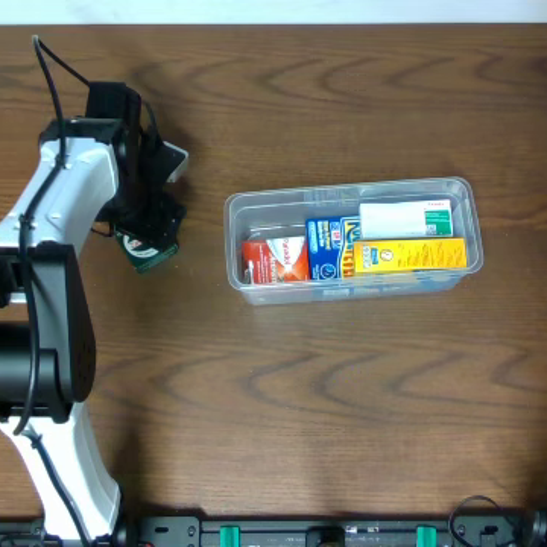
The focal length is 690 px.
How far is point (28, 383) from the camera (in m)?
0.511
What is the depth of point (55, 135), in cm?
66.6
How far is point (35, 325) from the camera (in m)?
0.502
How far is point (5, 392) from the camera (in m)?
0.516
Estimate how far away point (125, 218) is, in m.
0.822
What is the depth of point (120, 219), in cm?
82.8
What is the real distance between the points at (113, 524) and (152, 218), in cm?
35.5
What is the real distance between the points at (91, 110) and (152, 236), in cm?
16.8
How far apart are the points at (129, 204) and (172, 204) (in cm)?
6.8
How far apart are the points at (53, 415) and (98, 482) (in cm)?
15.9
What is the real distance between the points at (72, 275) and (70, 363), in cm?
6.5
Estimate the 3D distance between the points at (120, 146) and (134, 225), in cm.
17.5
